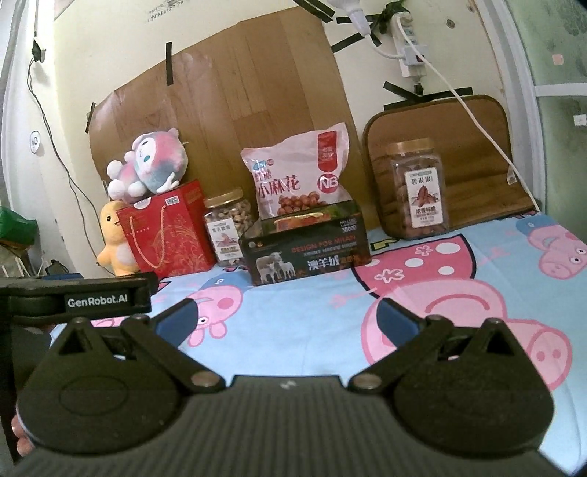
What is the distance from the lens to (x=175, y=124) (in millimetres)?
608

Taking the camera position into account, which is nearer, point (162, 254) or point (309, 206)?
point (309, 206)

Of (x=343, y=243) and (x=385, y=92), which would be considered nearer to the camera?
(x=343, y=243)

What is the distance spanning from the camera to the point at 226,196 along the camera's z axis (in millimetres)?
538

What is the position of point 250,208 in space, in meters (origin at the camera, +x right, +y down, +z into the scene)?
(-0.080, -0.062, 0.586)

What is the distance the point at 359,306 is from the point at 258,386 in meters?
0.28

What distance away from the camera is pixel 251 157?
57.9cm

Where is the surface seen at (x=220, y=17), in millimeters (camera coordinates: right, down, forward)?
(-162, -529, 486)

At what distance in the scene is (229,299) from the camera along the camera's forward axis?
1.406 ft

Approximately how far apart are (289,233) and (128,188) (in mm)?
412

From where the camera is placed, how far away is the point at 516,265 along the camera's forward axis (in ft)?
0.88

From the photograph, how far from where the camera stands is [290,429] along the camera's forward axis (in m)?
0.04

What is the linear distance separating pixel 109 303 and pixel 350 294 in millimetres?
288

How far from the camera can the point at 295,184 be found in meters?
0.54

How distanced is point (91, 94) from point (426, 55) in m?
0.92

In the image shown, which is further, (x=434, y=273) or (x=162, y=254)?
(x=162, y=254)

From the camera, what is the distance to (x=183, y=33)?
1.681 ft

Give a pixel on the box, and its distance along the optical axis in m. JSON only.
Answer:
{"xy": [307, 249], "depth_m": 0.418}
